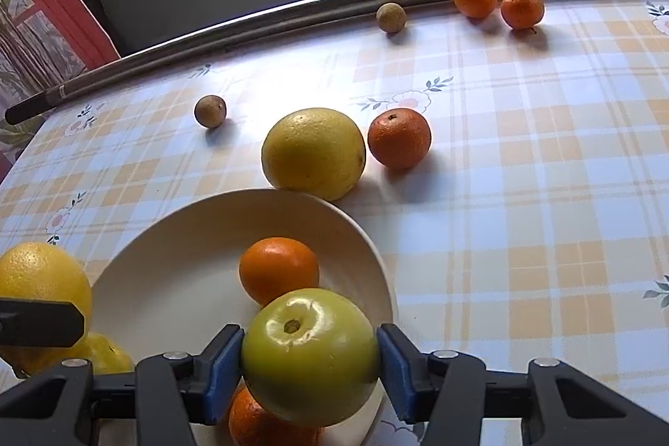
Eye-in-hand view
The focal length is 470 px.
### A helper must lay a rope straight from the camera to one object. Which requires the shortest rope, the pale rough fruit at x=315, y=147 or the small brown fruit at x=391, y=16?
the pale rough fruit

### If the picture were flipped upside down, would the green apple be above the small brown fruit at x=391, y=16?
yes

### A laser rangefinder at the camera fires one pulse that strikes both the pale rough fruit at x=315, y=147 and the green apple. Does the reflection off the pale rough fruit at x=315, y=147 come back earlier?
no

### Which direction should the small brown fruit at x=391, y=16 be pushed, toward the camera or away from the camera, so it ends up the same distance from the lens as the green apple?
toward the camera

